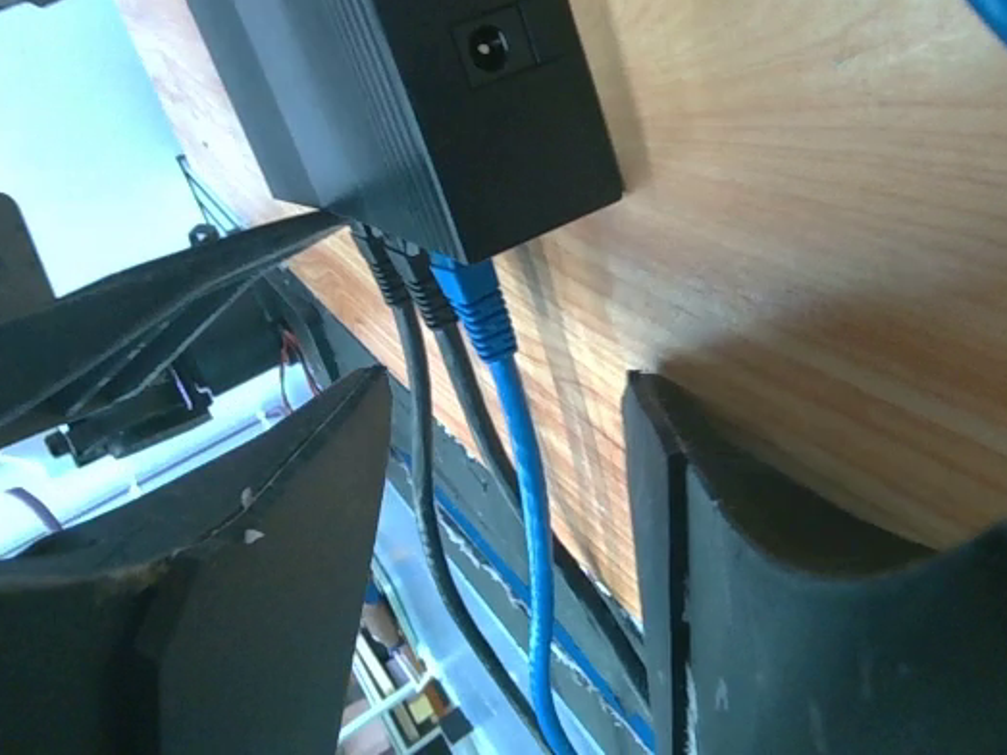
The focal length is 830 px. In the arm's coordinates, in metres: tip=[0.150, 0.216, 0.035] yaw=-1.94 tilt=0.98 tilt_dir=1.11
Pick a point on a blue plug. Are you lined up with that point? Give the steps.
Blue plug: pixel (474, 303)
Where the gripper would land if it went straight down: (601, 335)
Offset right in the image: about -0.022 m
Offset up in the image: about -0.002 m
Image right, in the arm's axes = (cos(yaw), sin(yaw)) = (cos(-1.94), sin(-1.94)) = (-0.361, -0.933)
Image up, in the arm's axes = (-sin(yaw), cos(yaw)) = (0.933, -0.361)
Move = offset right * image right + offset up * image up = -0.022 * (-0.361, -0.933) + (-0.002) * (0.933, -0.361) = (0.006, 0.021) m
Target = tip + move = (0.150, 0.216) + (0.006, 0.021) = (0.156, 0.237) m
Length of the move = sqrt(0.006^2 + 0.021^2) = 0.022 m
Lined up (within 0.02 m)? 0.022 >= 0.02, so no
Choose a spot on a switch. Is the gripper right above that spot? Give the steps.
Switch: pixel (403, 45)
Where the gripper would land if it went straight down: (601, 335)
Offset right in the image: about -0.011 m
Offset up in the image: about 0.064 m
Image right, in the arm's axes = (cos(yaw), sin(yaw)) = (cos(-1.94), sin(-1.94)) = (-0.361, -0.933)
Image up, in the arm's axes = (-sin(yaw), cos(yaw)) = (0.933, -0.361)
Move = offset right * image right + offset up * image up = -0.011 * (-0.361, -0.933) + 0.064 * (0.933, -0.361) = (0.064, -0.013) m
Target = tip + move = (0.150, 0.216) + (0.064, -0.013) = (0.214, 0.203) m
Length of the move = sqrt(0.064^2 + (-0.013)^2) = 0.065 m
Lined up (within 0.02 m)? 0.065 >= 0.02, so no
